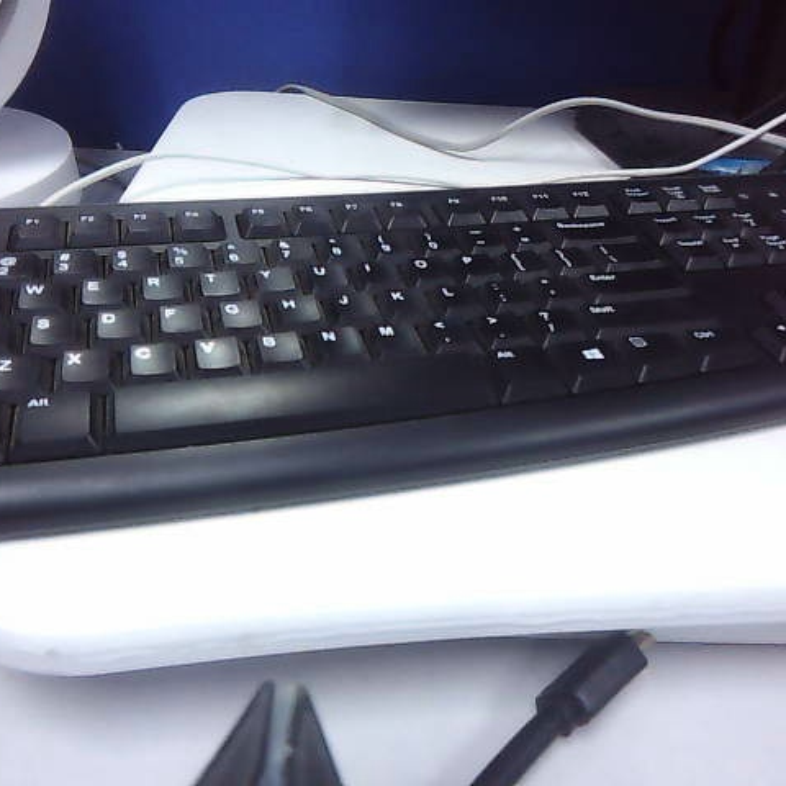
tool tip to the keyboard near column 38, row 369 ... 15.5 cm
